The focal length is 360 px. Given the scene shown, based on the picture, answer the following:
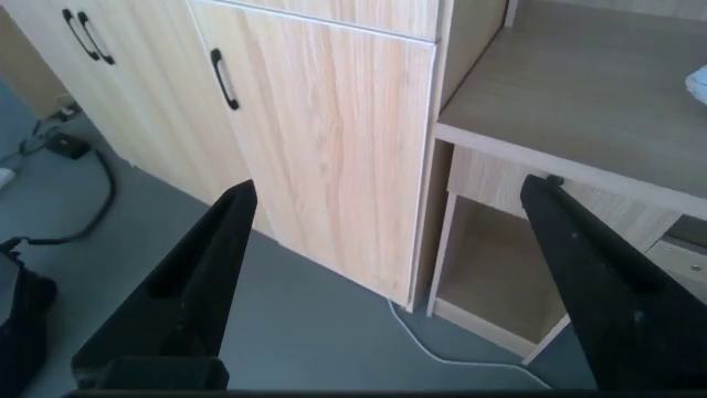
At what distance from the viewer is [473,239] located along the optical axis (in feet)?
3.282

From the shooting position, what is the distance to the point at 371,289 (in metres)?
0.963

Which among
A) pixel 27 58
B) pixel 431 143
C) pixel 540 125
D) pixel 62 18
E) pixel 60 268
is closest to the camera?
pixel 540 125

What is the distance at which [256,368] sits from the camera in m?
0.926

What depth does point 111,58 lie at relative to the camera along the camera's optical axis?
810mm

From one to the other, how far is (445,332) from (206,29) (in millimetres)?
879

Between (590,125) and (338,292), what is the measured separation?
75.0 centimetres

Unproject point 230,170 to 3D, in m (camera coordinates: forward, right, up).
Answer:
(0.897, -0.313, 0.091)

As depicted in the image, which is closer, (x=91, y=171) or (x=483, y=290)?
(x=483, y=290)

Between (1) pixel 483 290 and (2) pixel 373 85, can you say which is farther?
(1) pixel 483 290

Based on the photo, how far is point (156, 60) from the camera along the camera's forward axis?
0.729 m

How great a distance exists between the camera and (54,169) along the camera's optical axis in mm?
1400

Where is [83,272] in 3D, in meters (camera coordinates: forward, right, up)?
(1.125, -0.859, -0.204)

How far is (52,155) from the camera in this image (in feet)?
4.739

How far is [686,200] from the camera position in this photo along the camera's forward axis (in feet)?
1.335

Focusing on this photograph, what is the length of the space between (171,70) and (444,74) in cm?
56.4

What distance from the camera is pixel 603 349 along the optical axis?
0.287ft

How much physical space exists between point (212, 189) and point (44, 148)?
3.222 ft

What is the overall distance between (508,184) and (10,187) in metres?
1.759

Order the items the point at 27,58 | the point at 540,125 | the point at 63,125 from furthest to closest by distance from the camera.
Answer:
1. the point at 63,125
2. the point at 27,58
3. the point at 540,125

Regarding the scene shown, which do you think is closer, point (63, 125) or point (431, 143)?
point (431, 143)

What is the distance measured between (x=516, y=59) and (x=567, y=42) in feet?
0.347

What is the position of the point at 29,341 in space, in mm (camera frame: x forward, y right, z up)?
(909, -830, -337)
